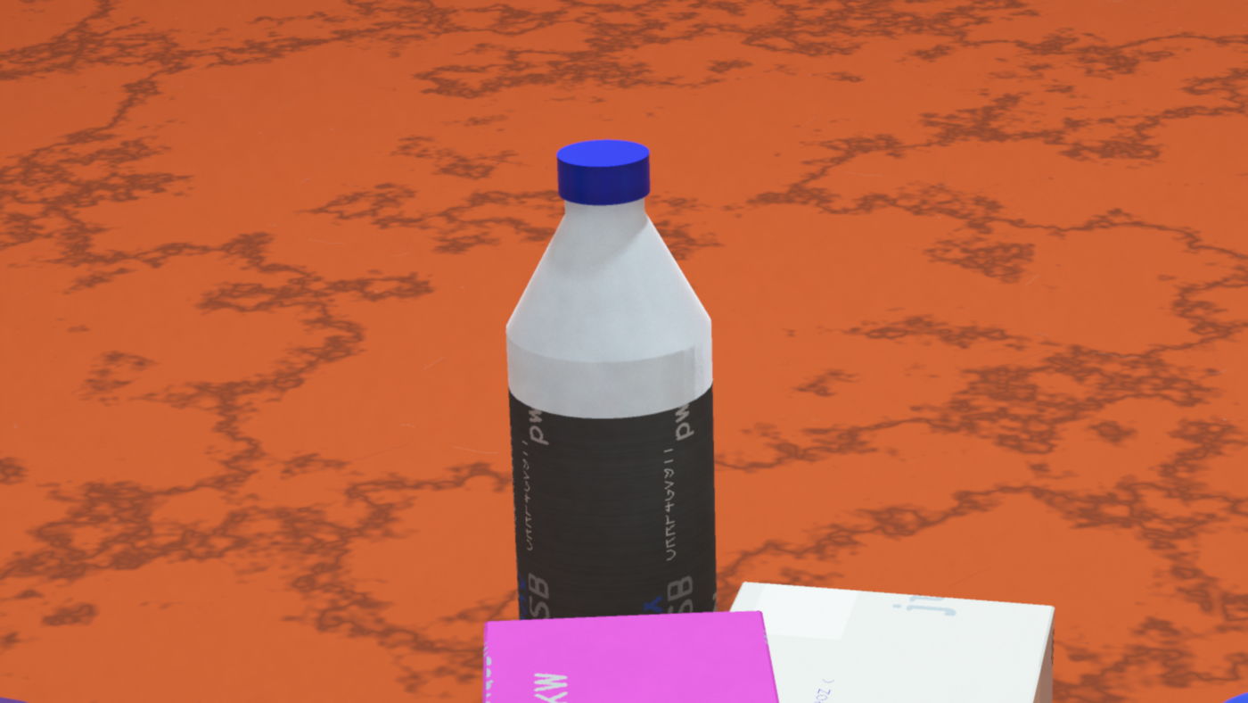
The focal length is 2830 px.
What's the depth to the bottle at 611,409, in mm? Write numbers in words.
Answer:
nine hundred ten millimetres
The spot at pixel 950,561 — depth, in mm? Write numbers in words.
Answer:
one thousand seventy-seven millimetres
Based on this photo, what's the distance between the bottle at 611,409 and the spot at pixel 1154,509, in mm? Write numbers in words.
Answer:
three hundred millimetres
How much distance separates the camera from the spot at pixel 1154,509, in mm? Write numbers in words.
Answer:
one thousand one hundred sixteen millimetres
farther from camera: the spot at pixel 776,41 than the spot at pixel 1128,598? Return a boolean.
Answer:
true
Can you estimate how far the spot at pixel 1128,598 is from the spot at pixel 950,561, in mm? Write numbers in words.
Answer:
seventy-one millimetres
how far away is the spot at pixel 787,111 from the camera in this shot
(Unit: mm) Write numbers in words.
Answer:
one thousand six hundred sixty-four millimetres
